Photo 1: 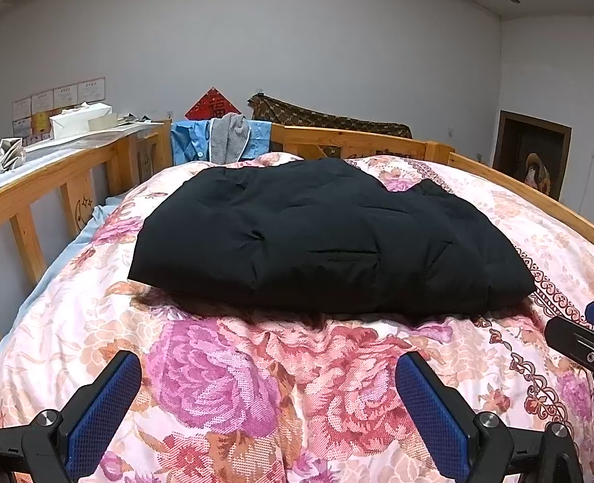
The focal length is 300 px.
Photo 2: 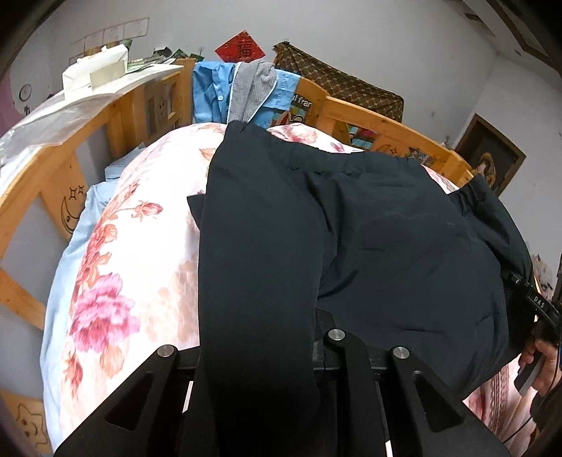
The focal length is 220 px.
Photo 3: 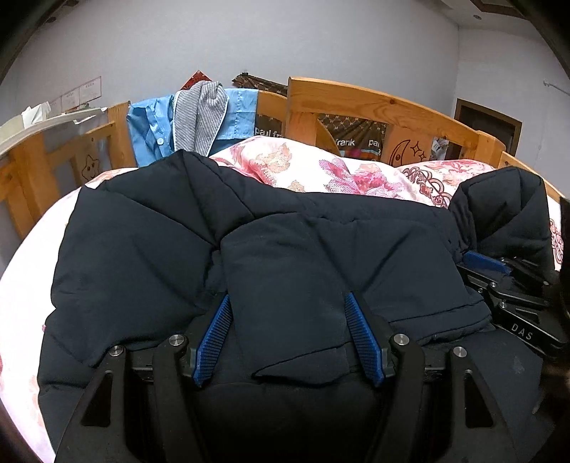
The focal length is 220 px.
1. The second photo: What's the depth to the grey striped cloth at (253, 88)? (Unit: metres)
roughly 0.705 m
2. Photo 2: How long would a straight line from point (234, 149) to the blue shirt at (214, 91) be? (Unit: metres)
roughly 0.755 m
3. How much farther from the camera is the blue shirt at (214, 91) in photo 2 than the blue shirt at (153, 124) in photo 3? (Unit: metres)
0.174 m
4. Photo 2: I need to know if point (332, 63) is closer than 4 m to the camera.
yes
